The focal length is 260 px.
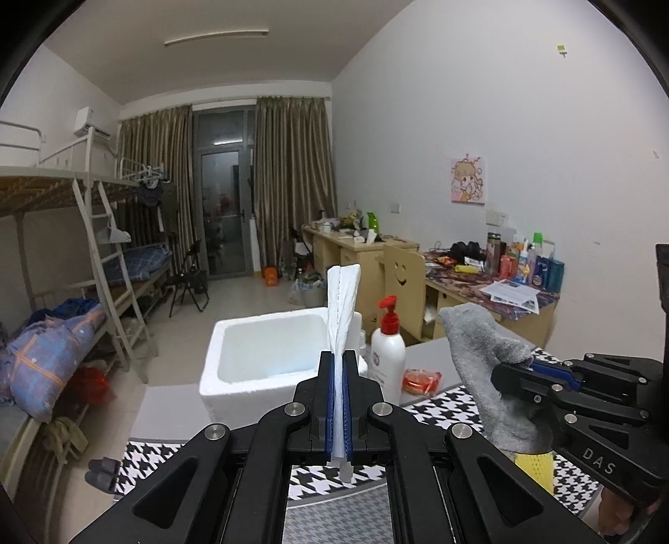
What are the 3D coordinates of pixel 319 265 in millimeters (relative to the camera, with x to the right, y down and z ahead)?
(-195, -286, 2881)

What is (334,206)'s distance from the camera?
3.73 metres

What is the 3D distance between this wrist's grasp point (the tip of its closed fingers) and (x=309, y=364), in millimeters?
293

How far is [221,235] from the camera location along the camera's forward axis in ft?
11.49

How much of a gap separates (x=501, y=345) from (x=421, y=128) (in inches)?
82.21

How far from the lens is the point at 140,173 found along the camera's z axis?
1.99m

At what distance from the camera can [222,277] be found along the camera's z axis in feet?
12.08

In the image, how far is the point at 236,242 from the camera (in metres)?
3.60

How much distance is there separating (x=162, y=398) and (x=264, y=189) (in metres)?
3.44

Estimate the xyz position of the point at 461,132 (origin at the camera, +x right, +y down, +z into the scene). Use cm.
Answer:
(81.7, -103.9, 130.9)

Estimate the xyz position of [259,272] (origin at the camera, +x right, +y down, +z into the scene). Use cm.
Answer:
(-115.4, -28.3, 375.6)

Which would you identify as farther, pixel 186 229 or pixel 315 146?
pixel 315 146

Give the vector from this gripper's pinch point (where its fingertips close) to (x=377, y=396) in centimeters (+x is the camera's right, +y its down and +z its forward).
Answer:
(1.5, 0.4, -4.2)

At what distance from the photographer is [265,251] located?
3.58 m

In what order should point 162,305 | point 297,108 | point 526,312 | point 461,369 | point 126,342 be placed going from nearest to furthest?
point 461,369, point 526,312, point 126,342, point 162,305, point 297,108

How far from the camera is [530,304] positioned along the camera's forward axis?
77.6 cm

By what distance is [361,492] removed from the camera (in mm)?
251

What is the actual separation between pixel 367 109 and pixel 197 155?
8.009 feet

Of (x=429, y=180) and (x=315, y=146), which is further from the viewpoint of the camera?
(x=315, y=146)

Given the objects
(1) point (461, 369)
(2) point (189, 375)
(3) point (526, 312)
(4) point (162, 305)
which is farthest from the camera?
(4) point (162, 305)

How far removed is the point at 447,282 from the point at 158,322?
2.70m

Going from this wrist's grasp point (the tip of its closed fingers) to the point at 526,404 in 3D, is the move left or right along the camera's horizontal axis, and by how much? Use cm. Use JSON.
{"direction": "right", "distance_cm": 11.5}

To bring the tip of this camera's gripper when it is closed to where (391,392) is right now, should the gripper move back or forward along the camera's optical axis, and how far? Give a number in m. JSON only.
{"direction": "forward", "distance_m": 0.233}

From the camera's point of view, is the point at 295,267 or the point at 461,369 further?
the point at 295,267

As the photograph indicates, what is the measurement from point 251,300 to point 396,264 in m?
2.05

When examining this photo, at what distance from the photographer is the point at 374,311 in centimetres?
200.9

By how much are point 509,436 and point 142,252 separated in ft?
12.15
